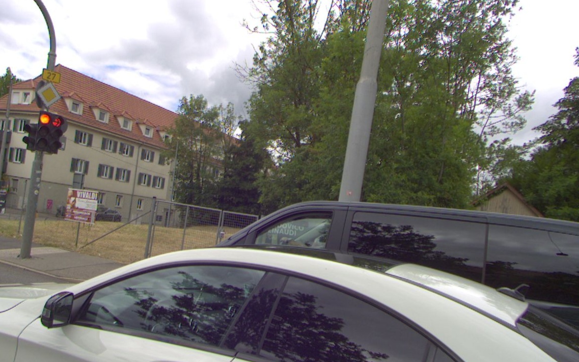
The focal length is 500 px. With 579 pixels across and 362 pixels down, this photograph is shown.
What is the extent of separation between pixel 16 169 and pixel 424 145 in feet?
149

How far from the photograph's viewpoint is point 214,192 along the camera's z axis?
46.1 m

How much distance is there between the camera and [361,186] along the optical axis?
986 cm

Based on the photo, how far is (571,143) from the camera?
24.5 m

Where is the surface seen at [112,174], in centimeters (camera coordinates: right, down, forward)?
(-2006, -81, 5516)

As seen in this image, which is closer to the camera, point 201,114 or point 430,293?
point 430,293

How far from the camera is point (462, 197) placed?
1318 centimetres

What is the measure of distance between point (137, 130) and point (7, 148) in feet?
51.3

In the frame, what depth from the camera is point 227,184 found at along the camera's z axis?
4459 cm

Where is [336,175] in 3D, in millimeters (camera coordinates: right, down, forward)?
(991, -107, 11274)

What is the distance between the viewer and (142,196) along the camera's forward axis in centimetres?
6021

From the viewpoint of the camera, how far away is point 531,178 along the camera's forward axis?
76.5 ft

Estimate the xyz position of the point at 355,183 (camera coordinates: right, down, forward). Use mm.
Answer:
(1221, 65, 9743)

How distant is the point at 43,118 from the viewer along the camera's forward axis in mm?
46387

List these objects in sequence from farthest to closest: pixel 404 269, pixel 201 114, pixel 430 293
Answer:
pixel 201 114 > pixel 404 269 > pixel 430 293

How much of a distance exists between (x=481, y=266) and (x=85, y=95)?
5619 cm

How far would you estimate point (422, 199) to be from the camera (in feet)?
36.8

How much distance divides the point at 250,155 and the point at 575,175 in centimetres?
2999

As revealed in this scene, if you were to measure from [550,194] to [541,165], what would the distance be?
1.90 meters

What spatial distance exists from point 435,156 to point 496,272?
7.77m

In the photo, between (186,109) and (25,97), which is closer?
(186,109)

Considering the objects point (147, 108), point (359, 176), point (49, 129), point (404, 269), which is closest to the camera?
point (404, 269)

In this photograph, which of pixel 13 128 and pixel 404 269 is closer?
pixel 404 269
